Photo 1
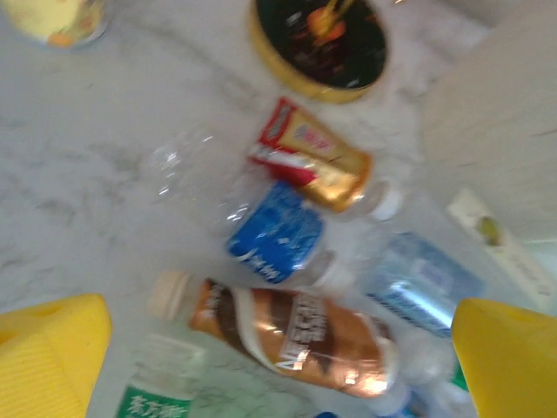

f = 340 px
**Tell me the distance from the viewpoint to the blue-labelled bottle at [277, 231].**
About 0.218 m

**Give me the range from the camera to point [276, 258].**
About 0.221 m

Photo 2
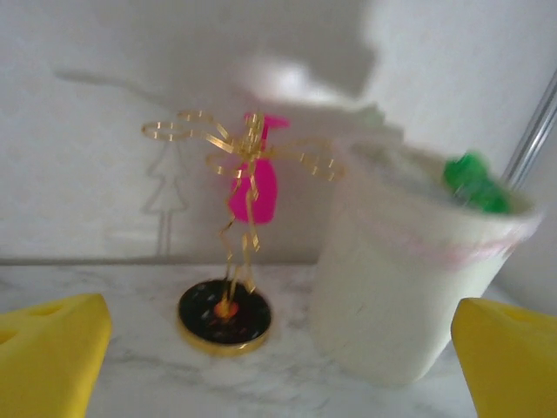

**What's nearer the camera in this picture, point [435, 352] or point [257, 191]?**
Point [435, 352]

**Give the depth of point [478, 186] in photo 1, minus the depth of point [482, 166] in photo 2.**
-0.172 m

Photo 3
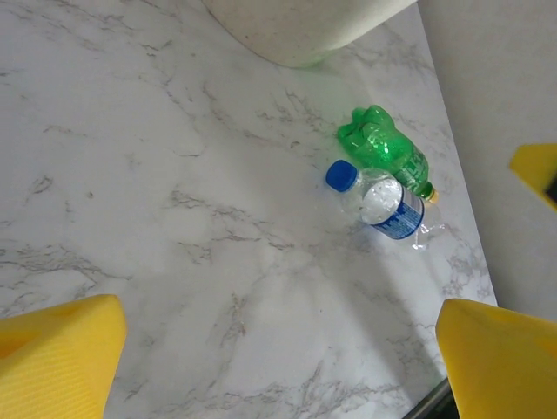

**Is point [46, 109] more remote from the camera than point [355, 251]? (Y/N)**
N

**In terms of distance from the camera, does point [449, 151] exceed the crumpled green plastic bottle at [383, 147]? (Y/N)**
Y

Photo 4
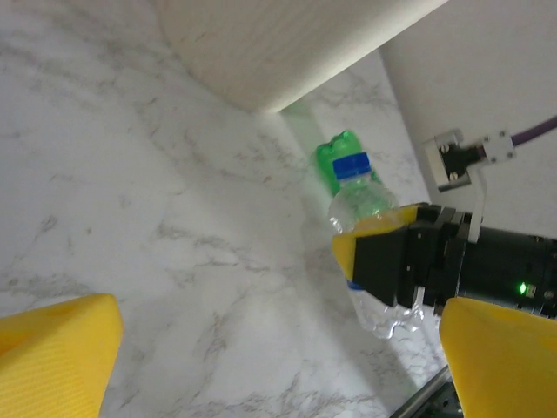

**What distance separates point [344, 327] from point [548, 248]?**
About 0.244 m

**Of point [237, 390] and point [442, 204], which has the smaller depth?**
Point [237, 390]

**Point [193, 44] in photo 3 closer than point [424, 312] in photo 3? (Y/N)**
Y

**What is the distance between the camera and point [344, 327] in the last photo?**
About 0.410 m

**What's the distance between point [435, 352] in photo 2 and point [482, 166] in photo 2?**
About 0.271 m

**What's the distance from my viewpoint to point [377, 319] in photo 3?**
About 0.379 m

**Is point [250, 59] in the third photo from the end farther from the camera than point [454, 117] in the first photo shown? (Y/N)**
Y

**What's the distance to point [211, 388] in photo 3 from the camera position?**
About 0.244 m

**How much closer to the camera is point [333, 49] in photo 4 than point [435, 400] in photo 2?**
0.182 m

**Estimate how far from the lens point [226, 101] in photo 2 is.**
About 0.559 m

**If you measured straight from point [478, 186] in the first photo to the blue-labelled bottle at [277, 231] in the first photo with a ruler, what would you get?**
About 0.213 m

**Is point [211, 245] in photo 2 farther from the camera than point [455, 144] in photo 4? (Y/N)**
Y

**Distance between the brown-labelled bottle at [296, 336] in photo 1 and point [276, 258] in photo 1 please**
About 0.049 m

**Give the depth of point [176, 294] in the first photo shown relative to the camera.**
About 0.216 m

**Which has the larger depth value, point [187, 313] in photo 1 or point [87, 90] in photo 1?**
Point [87, 90] in photo 1

